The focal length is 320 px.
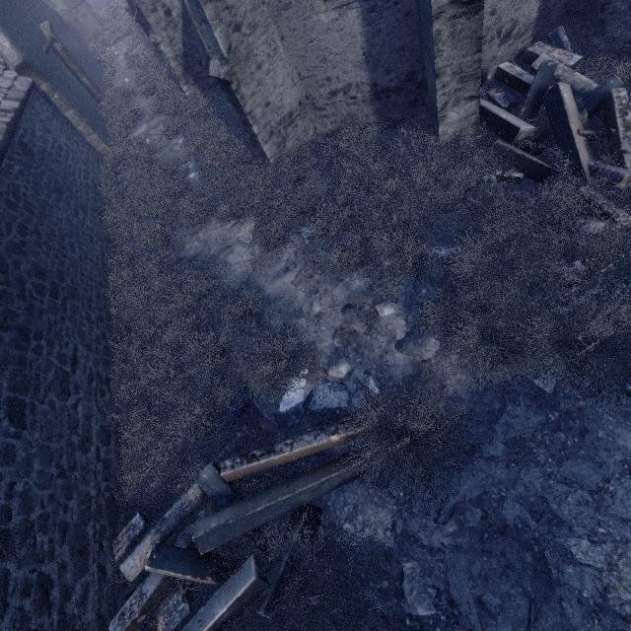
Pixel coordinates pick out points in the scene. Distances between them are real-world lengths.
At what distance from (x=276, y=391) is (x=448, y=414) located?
7.32 feet

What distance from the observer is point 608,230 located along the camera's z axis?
3719 mm

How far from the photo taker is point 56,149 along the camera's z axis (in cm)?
882

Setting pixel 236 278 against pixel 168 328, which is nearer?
pixel 168 328

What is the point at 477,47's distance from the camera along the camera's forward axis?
4262 millimetres

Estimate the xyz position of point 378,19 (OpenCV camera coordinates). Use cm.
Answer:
(103, -486, 517)

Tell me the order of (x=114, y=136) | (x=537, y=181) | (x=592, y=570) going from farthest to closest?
1. (x=114, y=136)
2. (x=537, y=181)
3. (x=592, y=570)

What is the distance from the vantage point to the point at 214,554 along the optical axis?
344 centimetres

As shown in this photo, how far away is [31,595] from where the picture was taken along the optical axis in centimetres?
297

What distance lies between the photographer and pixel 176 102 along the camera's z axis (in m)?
11.1

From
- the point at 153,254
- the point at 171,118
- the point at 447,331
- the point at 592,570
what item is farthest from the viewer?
the point at 171,118

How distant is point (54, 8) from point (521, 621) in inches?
1791

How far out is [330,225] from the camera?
17.9 feet

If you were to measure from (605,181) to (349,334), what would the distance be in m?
3.75

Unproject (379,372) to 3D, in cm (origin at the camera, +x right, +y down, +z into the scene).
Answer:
(83, 74, 413)

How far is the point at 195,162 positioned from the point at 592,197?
9.20 meters

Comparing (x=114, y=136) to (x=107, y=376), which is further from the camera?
(x=114, y=136)

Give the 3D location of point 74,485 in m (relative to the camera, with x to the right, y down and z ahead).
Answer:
(-2.99, 2.11, 3.91)

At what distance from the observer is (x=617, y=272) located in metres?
3.48

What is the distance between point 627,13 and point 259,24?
575cm

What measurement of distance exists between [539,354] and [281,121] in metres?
6.44

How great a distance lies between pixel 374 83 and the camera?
6.05m

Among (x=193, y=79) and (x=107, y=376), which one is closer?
(x=107, y=376)
